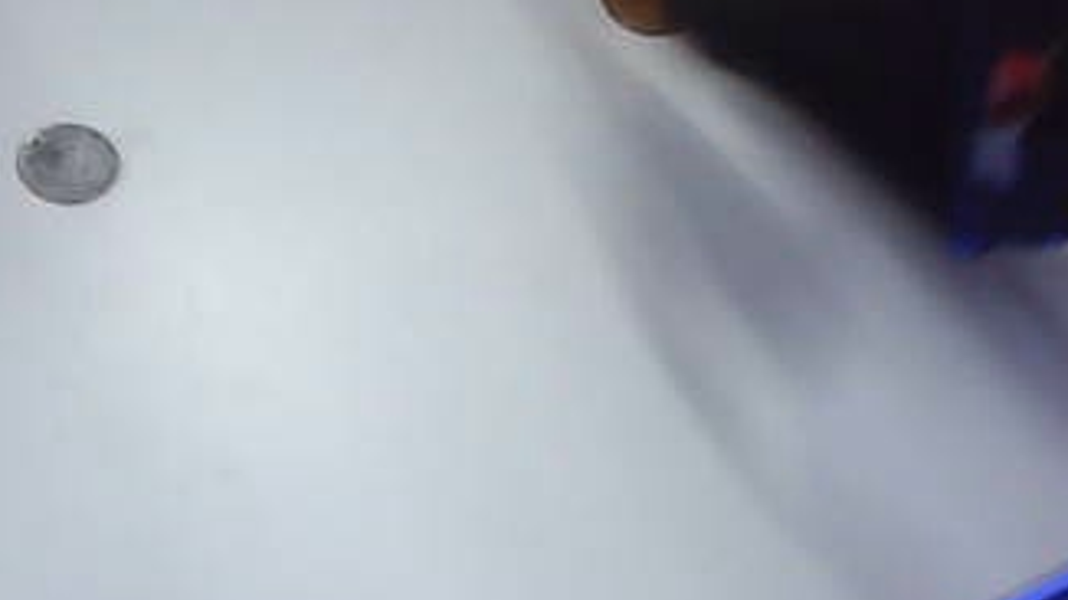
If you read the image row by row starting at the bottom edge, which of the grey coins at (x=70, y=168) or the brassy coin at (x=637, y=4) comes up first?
the grey coins
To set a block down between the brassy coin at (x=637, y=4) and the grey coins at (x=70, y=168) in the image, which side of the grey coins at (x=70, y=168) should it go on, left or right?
right
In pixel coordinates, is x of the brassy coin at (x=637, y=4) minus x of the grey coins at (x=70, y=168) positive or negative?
positive
